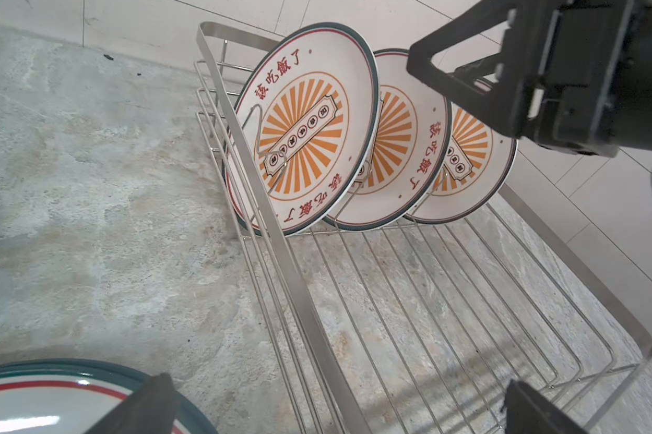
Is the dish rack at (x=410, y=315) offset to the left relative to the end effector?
No

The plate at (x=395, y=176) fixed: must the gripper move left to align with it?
No

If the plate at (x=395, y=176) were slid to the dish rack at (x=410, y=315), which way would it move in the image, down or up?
Down

